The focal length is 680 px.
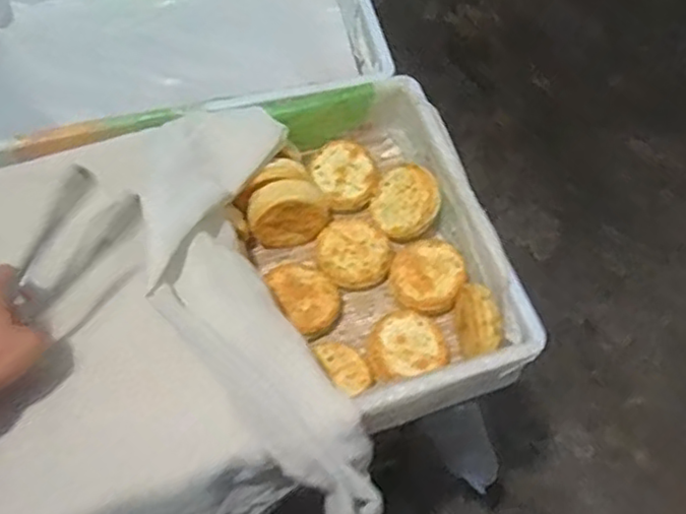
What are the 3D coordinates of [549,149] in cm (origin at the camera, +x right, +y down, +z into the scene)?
(67.3, -35.0, 214.8)

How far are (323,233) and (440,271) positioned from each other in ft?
0.53

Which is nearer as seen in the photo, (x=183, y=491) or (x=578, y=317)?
(x=183, y=491)

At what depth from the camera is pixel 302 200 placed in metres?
0.85

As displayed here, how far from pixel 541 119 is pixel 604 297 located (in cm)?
68.0

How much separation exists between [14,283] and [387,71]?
20.93 inches

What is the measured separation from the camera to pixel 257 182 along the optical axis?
85.8 cm

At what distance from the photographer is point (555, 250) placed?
1.90 meters

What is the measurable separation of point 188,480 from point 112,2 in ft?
2.71

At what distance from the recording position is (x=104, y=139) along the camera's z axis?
0.86m

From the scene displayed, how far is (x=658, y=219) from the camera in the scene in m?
2.02

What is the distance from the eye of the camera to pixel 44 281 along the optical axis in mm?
731

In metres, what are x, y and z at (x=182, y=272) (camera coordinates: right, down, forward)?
(-0.160, 0.014, 0.695)

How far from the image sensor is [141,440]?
2.255ft

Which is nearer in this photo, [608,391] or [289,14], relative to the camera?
[289,14]

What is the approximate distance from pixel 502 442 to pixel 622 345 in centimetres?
42.3

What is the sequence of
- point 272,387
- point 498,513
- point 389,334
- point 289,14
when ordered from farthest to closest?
1. point 498,513
2. point 289,14
3. point 389,334
4. point 272,387

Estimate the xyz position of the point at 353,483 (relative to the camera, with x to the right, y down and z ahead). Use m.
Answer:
(0.012, 0.228, 0.702)

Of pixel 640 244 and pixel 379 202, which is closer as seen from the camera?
pixel 379 202

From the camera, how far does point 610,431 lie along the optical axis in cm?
161.2

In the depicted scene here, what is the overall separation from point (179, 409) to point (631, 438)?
50.20 inches

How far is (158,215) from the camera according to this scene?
71.6 centimetres

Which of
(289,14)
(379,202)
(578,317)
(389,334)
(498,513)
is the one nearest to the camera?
(389,334)
